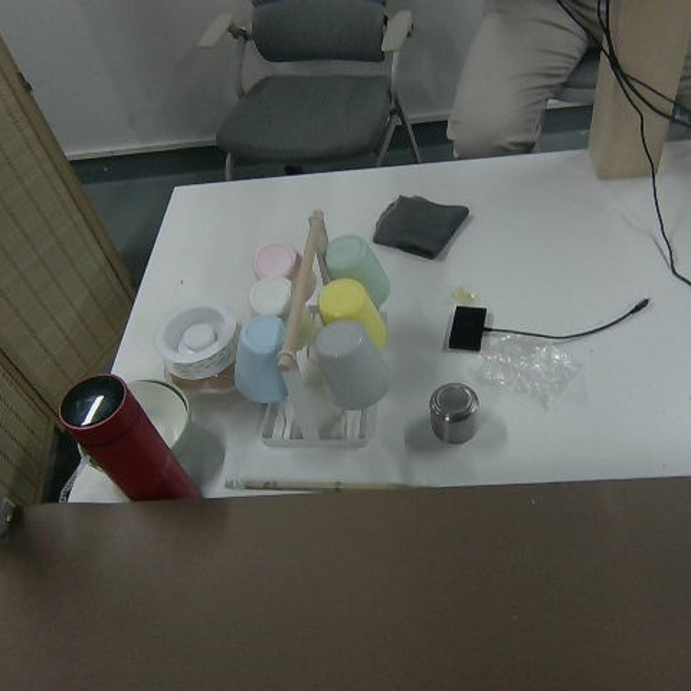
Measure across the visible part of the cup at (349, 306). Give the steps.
Physical size ≈ 8.1 cm
Opposite edges: (320, 293), (383, 321)
Size in the image = √((383 − 320)² + (321 − 293)²) = 69 px
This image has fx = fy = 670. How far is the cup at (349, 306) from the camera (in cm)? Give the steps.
Distance from the camera = focal length × physical size ÷ size in the image = 670 × 8.1 ÷ 69 = 78.7 cm
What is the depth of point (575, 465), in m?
0.754
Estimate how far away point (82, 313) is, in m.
1.864
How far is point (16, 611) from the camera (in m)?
0.608
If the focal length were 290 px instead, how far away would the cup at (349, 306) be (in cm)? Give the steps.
Distance from the camera = focal length × physical size ÷ size in the image = 290 × 8.1 ÷ 69 = 34.0 cm
